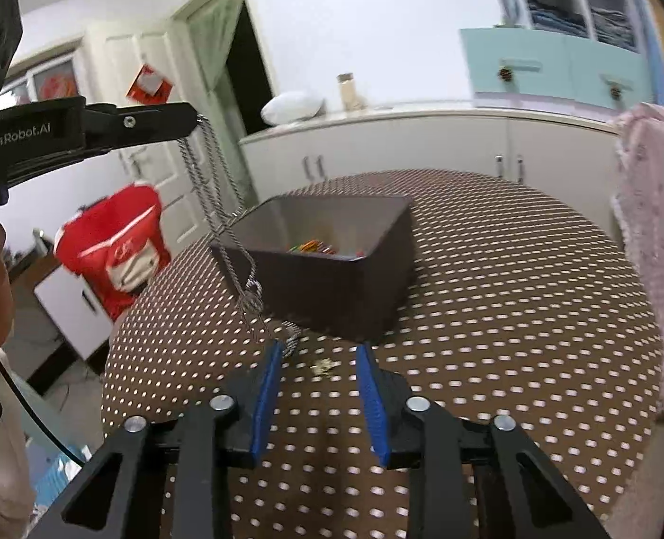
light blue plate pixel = light blue plate not found
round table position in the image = (508, 323)
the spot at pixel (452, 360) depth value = 6 inches
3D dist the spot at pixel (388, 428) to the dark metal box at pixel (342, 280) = 4 inches
